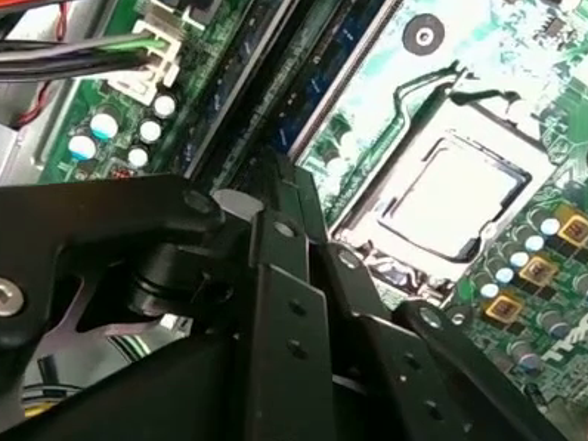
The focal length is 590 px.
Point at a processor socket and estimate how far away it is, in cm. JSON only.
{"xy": [466, 170], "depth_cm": 18.2}
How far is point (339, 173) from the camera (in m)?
0.185
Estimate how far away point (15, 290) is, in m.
0.074
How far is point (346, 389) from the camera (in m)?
0.092
